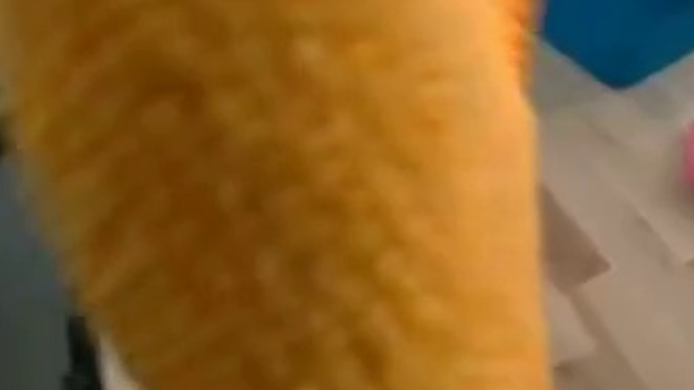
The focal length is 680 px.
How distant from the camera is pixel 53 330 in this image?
67.79 inches

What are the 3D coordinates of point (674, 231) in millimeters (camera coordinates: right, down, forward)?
(240, 29, 535)

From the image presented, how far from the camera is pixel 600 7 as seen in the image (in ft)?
2.301

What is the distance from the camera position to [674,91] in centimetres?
61.7

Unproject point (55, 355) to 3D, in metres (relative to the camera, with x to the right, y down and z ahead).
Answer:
(-0.760, 0.416, 1.670)

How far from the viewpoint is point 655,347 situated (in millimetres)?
482

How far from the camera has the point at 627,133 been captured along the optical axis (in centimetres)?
60.2

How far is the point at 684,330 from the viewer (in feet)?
1.594

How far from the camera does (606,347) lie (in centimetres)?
48.9

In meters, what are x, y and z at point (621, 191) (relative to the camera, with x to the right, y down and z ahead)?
(0.213, -0.001, 0.566)

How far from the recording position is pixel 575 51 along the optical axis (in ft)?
2.161

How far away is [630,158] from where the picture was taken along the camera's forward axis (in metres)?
0.584
